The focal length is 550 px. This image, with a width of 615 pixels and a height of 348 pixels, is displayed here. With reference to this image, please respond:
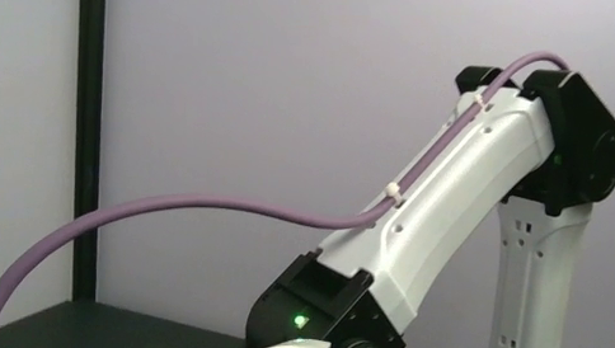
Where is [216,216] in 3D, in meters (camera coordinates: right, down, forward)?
(-0.148, 0.072, 0.934)

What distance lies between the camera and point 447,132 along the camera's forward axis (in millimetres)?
368

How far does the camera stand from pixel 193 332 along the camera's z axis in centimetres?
90.7

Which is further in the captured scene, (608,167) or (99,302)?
(99,302)

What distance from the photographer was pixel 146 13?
0.941 meters

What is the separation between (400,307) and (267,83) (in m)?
0.617

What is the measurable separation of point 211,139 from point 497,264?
1.619ft

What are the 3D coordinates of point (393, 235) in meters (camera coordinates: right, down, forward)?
(0.051, 0.037, 0.323)

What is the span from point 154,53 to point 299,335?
74.9 cm

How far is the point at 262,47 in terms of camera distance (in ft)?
2.883

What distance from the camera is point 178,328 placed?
917mm

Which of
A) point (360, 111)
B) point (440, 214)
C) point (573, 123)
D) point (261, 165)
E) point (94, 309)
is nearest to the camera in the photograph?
point (440, 214)

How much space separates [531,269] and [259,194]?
546mm

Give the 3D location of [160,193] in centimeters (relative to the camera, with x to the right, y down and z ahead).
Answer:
(-24.7, 3.5, 97.0)

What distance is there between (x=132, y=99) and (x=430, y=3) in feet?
1.687

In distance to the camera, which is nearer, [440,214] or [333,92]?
[440,214]

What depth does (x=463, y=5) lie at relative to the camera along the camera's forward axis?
2.521 feet

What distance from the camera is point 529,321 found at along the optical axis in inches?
16.92

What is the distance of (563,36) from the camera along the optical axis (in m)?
0.726

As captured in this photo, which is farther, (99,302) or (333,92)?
(99,302)

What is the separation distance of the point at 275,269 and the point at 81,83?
447mm

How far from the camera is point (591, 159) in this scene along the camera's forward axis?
0.382 metres

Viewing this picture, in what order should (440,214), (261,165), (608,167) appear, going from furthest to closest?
(261,165)
(608,167)
(440,214)
